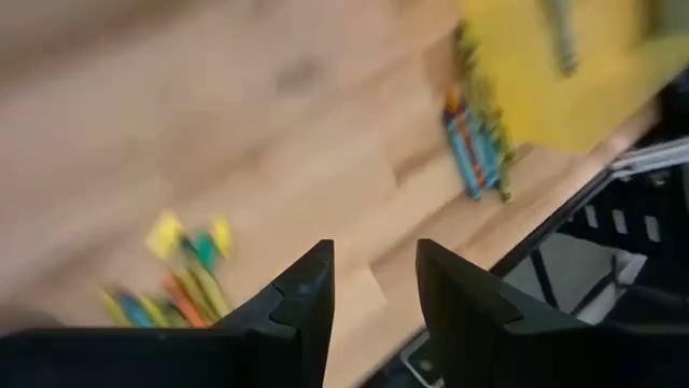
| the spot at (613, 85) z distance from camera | 13 inches |
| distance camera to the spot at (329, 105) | 10 inches |
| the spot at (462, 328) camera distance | 3 inches |
